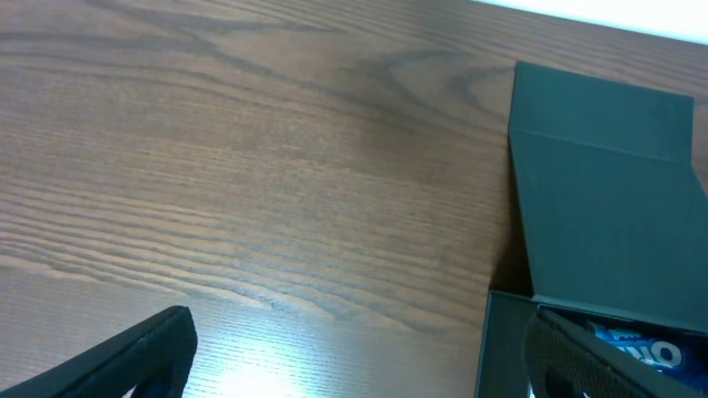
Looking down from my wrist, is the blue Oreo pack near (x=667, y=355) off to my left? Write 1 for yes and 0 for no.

0

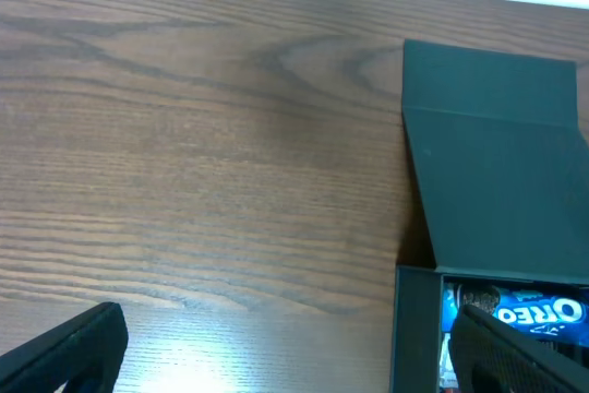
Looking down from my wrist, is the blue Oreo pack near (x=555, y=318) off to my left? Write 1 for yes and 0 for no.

0

